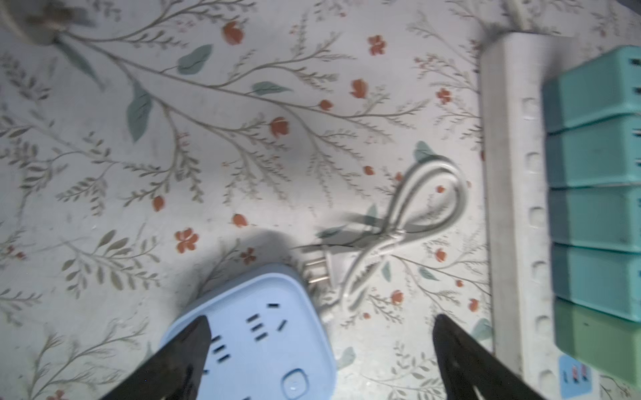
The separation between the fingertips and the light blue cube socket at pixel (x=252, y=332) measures 0.076 meters.
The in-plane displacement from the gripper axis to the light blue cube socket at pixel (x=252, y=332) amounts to 0.044 meters to the left and 0.051 meters down.
